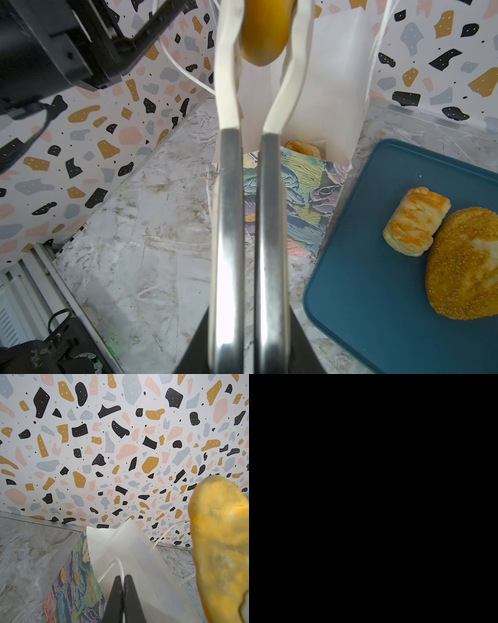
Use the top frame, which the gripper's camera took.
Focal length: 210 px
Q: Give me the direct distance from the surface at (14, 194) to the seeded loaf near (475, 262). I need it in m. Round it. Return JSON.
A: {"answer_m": 0.80}
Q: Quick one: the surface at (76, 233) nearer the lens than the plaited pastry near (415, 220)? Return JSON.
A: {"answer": false}
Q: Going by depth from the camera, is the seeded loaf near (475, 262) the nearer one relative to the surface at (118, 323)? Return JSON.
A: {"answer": true}
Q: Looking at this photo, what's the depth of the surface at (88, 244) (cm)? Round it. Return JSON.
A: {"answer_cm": 47}
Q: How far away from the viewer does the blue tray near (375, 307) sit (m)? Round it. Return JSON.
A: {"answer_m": 0.32}
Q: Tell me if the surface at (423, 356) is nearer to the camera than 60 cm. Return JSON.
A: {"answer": true}
